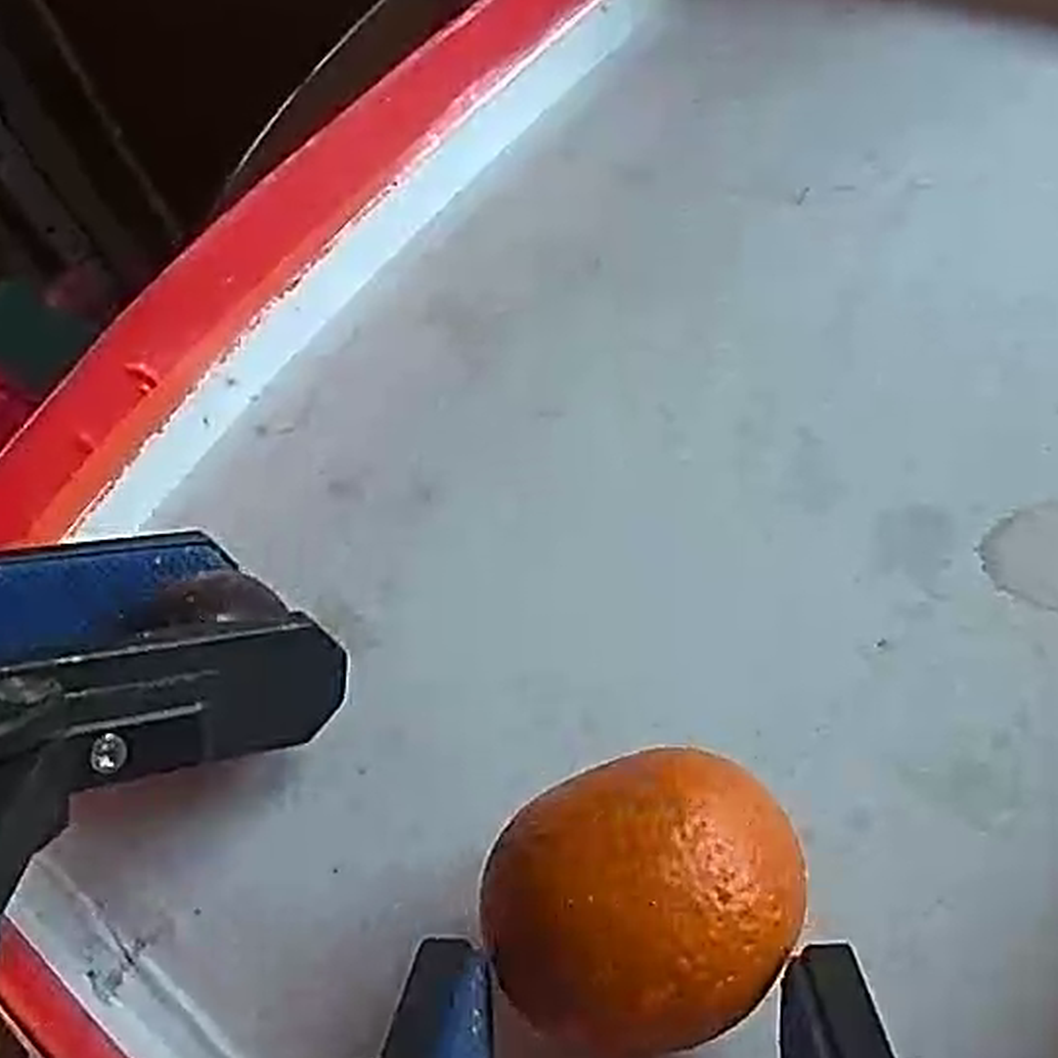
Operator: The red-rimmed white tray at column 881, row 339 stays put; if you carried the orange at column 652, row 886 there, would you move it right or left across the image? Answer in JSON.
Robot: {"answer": "right"}
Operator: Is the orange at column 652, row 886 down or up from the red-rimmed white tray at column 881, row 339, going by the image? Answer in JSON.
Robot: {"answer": "down"}
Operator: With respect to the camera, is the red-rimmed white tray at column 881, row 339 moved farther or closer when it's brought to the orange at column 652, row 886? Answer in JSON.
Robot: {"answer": "closer"}
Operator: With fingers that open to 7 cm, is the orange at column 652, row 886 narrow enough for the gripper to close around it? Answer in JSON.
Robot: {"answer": true}
